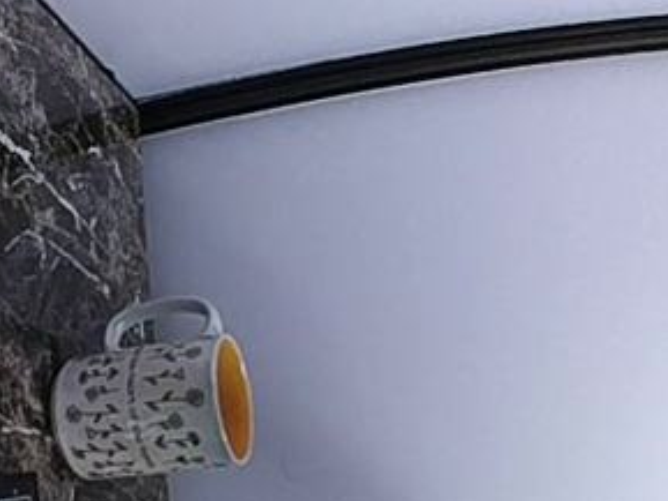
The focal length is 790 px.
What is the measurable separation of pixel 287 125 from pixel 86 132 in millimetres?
266

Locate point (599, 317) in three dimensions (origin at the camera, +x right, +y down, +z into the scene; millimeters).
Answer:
(263, 60, 754)

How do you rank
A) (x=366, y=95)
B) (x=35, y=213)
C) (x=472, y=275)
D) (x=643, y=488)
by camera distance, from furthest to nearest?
(x=366, y=95) → (x=472, y=275) → (x=643, y=488) → (x=35, y=213)

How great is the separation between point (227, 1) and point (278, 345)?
0.340 metres

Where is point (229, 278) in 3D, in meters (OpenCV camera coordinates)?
(-0.108, 0.028, 0.818)

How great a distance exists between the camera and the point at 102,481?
552 millimetres

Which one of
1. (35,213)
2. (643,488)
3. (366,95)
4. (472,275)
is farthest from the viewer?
(366,95)

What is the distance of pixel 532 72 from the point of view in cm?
83.6

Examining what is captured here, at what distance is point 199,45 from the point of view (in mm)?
767

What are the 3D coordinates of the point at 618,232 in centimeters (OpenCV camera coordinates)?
(28.8, -2.4, 77.5)

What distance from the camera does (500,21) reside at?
2.638 ft

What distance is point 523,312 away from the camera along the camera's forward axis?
0.766 metres

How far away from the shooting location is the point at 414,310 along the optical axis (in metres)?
0.782

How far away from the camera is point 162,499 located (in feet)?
2.171

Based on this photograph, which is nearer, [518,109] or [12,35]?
[12,35]

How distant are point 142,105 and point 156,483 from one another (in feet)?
1.385

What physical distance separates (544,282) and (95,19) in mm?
494

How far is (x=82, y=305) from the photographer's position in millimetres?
579

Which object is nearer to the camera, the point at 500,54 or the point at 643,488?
the point at 643,488

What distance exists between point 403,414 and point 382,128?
0.988 ft

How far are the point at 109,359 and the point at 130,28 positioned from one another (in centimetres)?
35.4

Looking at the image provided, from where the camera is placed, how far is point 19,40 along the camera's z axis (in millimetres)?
545

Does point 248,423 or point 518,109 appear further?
point 518,109
